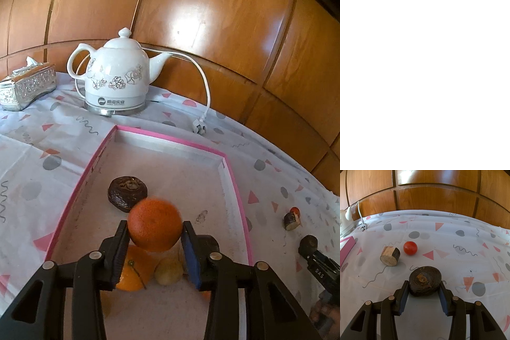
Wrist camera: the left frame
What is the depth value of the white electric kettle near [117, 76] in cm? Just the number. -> 25.9
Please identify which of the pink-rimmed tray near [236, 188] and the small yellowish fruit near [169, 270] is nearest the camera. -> small yellowish fruit
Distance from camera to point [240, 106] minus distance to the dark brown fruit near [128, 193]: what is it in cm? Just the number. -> 26.2
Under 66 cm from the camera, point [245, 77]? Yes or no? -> Yes.
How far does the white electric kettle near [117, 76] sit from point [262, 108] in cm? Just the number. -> 40.4
